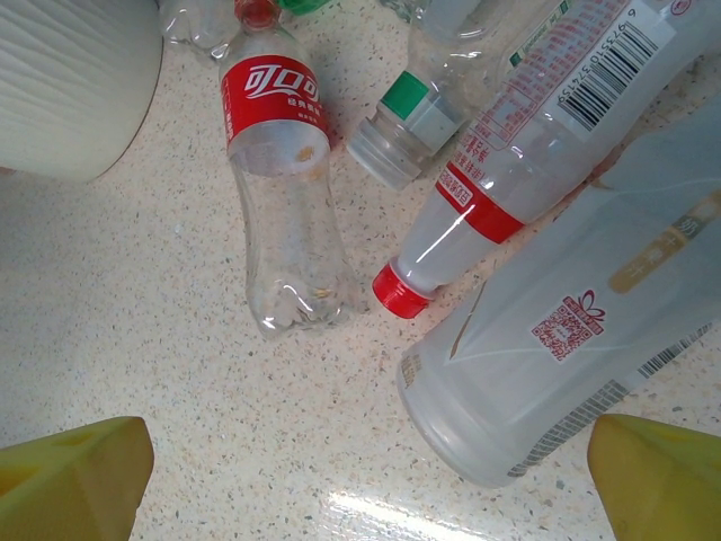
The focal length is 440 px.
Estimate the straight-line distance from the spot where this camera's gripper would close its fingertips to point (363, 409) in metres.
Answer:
0.168

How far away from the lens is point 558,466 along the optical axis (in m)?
0.198

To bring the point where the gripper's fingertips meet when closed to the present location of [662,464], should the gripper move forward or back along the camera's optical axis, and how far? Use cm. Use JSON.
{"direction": "back", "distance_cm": 2.1}

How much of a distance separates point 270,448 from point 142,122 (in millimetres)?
334

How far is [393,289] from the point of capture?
0.223 metres

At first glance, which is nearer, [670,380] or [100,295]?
[670,380]

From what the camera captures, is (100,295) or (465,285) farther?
(100,295)

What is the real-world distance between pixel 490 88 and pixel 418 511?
213 millimetres

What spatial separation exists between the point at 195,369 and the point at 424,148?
23.7 cm

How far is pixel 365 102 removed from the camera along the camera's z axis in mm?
284

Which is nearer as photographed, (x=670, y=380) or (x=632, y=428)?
(x=632, y=428)

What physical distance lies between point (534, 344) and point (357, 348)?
0.422 feet

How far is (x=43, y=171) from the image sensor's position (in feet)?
1.380

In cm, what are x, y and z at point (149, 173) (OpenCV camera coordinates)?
(-19.6, -9.4, 40.4)

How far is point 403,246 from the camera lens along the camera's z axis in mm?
223

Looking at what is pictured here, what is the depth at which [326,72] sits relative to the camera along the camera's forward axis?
30.6 centimetres

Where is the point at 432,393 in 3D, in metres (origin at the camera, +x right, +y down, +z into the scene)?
(0.026, 0.045, 0.166)

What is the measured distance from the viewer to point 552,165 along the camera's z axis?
0.176 meters

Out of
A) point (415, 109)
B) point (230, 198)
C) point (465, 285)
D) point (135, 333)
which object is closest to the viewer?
point (415, 109)

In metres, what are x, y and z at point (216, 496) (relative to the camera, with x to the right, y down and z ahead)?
(-0.101, 0.154, 0.305)

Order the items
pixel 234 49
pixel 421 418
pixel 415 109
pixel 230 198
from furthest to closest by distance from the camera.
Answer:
pixel 230 198
pixel 234 49
pixel 415 109
pixel 421 418

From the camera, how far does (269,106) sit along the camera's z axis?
249mm

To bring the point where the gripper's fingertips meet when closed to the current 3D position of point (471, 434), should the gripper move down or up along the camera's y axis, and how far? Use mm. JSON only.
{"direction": "down", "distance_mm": 23}

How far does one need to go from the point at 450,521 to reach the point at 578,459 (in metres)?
0.071

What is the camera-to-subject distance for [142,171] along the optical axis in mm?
411

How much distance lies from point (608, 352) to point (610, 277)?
0.024 meters

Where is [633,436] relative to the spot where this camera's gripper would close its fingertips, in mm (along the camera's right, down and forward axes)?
(48, -5, -14)
